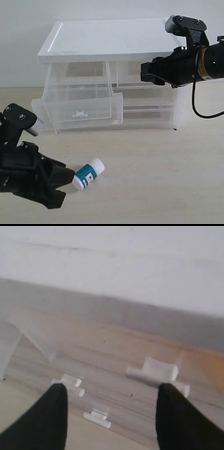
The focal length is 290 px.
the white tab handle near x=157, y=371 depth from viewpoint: 13.1 centimeters
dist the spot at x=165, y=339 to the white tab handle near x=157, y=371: 4.3 centimeters
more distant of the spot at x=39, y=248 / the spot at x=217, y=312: the spot at x=39, y=248
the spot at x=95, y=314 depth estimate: 10.1 centimeters
